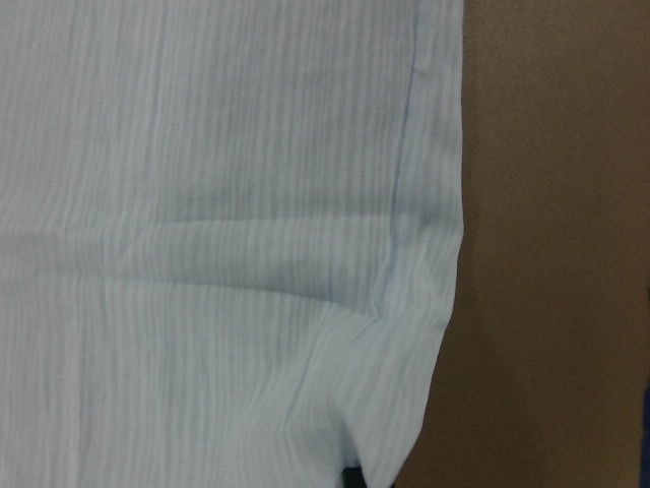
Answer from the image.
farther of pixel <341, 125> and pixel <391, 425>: pixel <341, 125>
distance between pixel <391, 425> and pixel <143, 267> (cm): 12.7
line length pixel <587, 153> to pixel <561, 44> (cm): 4.9
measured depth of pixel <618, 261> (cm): 19.0
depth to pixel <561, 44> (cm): 20.2
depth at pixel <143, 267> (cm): 21.2
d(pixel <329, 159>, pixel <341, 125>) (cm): 1.6
